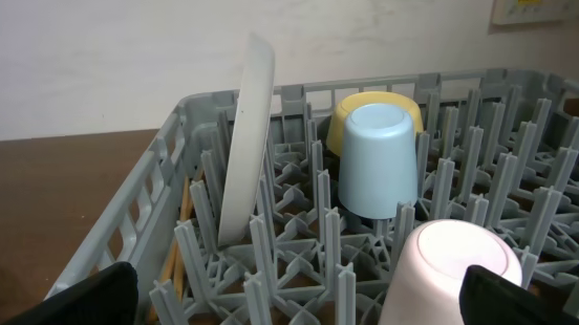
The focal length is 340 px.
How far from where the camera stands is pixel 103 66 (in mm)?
579

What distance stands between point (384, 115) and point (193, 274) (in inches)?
7.80

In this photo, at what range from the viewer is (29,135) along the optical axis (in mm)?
642

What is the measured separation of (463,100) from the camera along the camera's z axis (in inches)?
18.77

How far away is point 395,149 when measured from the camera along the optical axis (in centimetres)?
27.3

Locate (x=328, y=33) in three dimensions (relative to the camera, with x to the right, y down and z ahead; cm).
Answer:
(6.5, -21.4, 55.6)

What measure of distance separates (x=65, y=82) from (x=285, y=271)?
537mm

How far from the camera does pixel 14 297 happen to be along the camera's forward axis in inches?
12.58

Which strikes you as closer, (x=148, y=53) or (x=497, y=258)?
(x=497, y=258)

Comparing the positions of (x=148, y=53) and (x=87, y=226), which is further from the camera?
(x=148, y=53)

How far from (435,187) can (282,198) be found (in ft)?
0.54

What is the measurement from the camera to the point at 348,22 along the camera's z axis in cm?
54.8

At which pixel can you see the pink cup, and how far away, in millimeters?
[442, 284], 168 millimeters

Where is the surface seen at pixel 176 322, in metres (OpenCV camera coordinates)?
(-0.068, 0.097, 0.209)

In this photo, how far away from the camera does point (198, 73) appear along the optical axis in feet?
1.93

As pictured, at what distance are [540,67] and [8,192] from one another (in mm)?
874

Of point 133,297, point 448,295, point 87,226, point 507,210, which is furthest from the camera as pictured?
point 87,226

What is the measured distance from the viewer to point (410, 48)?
1.872ft
